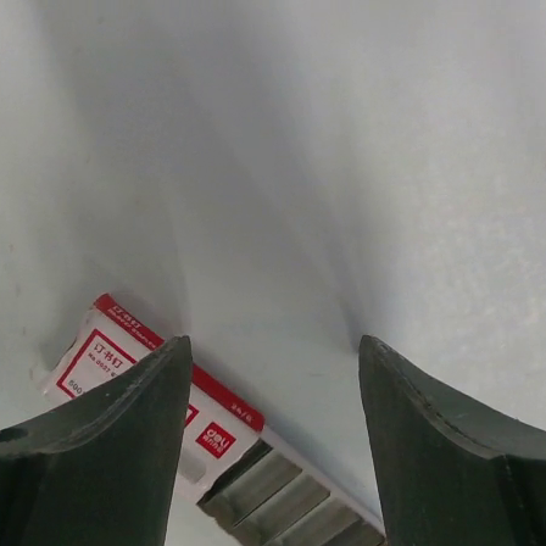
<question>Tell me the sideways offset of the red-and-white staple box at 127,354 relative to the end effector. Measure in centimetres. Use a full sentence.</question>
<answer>The lateral shift required before the jaws line up with the red-and-white staple box at 127,354 is 4.8 cm to the left.</answer>
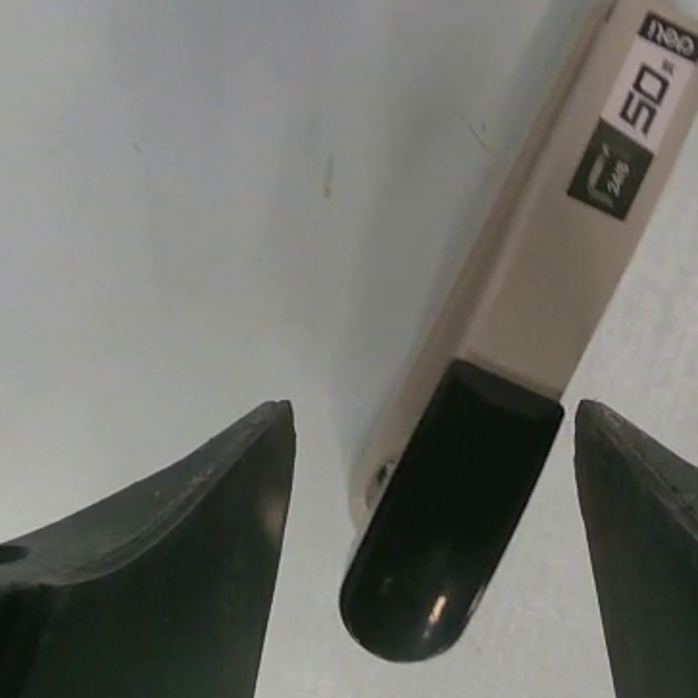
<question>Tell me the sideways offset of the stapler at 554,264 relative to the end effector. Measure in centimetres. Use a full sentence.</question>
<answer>The lateral shift required before the jaws line up with the stapler at 554,264 is 2.5 cm to the right.</answer>
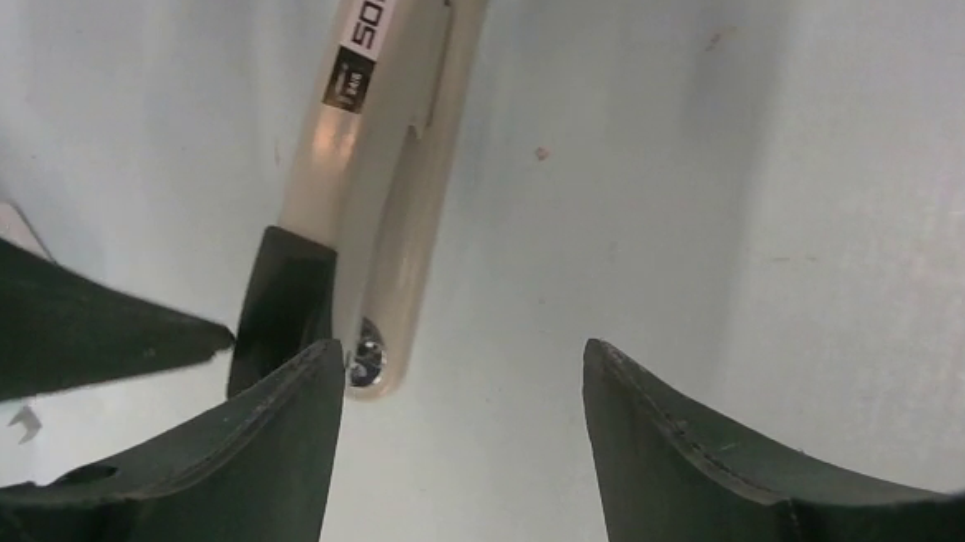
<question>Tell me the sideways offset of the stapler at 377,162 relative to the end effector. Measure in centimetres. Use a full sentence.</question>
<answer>The lateral shift required before the jaws line up with the stapler at 377,162 is 2.3 cm to the left.</answer>
